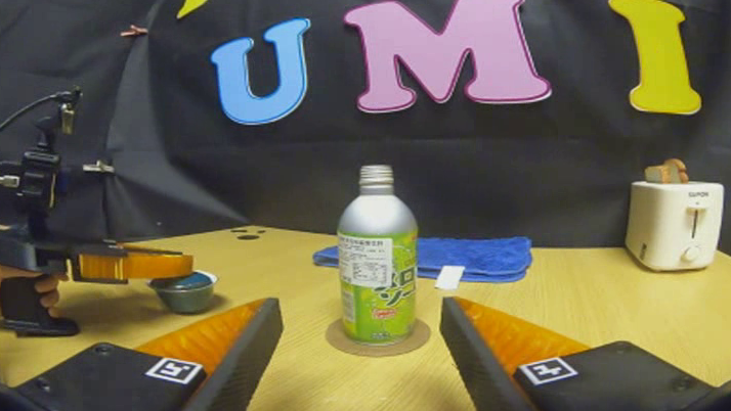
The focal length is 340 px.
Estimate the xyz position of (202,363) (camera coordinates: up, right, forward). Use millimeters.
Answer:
(-60, -53, 86)

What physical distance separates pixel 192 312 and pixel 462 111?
1.831ft

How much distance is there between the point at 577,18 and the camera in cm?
43.4

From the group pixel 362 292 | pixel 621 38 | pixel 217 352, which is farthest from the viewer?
pixel 621 38

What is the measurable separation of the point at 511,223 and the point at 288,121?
20.97 inches

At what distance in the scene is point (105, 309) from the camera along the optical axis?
0.909 ft

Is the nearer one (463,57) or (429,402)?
(429,402)

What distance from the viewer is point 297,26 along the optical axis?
0.640m

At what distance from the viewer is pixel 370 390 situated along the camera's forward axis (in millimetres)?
196

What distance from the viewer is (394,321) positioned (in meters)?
0.251

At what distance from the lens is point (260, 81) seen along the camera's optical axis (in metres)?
0.692

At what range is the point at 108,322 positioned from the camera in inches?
9.76

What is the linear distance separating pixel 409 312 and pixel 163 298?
9.87 inches

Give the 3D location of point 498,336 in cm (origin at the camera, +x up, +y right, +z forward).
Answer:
(-5.8, 5.0, 10.9)

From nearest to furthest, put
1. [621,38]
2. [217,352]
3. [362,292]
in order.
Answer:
[217,352], [362,292], [621,38]

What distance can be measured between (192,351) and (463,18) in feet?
2.227

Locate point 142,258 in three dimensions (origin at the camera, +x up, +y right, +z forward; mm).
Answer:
(-61, -210, 255)

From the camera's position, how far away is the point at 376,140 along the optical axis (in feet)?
2.098

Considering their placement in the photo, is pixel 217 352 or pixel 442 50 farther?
pixel 442 50

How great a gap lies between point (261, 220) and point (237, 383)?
731 mm

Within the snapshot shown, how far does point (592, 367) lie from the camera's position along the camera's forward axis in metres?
0.066

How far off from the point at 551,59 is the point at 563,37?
0.216 feet

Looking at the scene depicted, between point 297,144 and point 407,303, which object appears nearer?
point 407,303
